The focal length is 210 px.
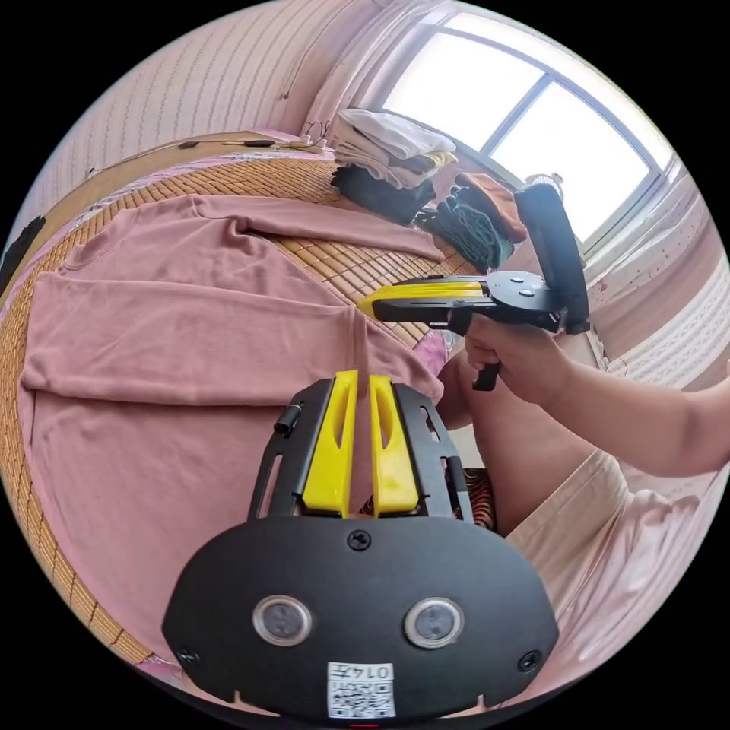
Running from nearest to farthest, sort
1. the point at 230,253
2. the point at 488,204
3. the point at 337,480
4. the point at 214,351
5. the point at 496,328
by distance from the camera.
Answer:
the point at 337,480 < the point at 496,328 < the point at 214,351 < the point at 230,253 < the point at 488,204

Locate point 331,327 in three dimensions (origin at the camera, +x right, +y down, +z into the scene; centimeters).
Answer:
(-4.1, -5.4, 24.5)

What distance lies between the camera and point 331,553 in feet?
0.14

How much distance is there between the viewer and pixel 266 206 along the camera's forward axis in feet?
1.12

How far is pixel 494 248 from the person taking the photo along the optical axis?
53.3 centimetres

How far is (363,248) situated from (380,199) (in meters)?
0.27

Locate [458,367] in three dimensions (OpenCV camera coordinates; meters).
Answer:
(0.159, -0.010, 0.350)

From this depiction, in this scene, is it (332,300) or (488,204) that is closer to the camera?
(332,300)

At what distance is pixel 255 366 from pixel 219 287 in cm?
13.1

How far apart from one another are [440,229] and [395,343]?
57.8 centimetres

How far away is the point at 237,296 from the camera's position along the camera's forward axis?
220 millimetres

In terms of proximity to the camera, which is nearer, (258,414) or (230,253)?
(258,414)

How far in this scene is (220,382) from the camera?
0.17m

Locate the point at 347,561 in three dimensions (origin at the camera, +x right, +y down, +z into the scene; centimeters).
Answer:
(-0.5, 4.6, 4.1)

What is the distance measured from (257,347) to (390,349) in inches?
6.19

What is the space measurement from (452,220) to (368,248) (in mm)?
383

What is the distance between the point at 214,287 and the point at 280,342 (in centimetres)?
13.0

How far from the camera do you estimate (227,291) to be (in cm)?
21.7

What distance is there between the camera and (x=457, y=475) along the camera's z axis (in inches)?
2.74

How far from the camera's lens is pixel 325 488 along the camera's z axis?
64mm

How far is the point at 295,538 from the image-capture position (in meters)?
0.04

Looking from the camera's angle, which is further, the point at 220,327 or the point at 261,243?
the point at 261,243

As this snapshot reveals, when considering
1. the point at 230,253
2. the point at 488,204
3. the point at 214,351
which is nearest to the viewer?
the point at 214,351
